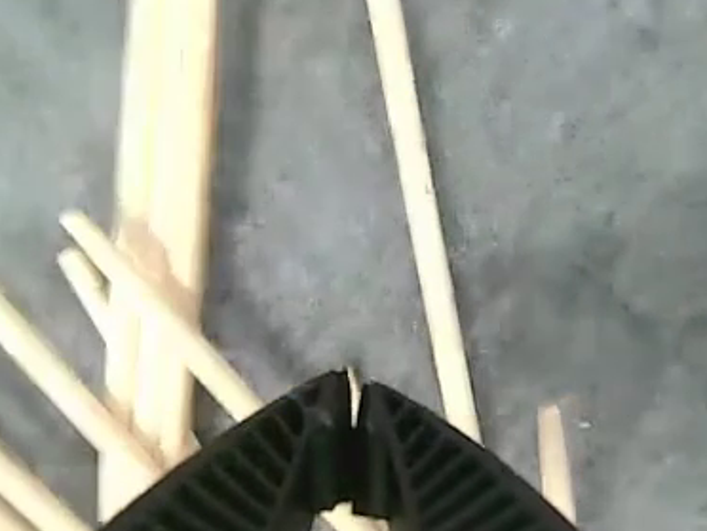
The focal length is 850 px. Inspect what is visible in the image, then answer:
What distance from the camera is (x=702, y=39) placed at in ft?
0.518

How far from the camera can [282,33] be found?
167 millimetres

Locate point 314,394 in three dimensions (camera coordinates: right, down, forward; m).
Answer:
(-0.005, 0.018, 0.122)

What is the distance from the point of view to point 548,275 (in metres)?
0.164

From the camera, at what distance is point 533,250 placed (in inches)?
6.48

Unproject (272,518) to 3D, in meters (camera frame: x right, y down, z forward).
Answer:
(-0.009, 0.029, 0.099)

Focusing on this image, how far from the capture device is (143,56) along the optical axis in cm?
16.6

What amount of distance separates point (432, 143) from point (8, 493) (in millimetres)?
110

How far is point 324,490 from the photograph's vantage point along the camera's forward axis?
0.379ft

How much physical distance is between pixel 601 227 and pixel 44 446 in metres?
0.119

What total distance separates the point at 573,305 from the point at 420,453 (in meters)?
0.065

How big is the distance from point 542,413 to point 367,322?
0.039m

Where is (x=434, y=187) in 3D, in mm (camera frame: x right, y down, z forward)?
(16, -15, 167)

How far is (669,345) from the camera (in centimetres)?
16.1

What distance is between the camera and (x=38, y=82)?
0.559 feet

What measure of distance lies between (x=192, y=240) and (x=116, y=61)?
3.7cm

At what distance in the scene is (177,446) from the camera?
17.3cm

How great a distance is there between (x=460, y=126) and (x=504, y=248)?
0.082 ft
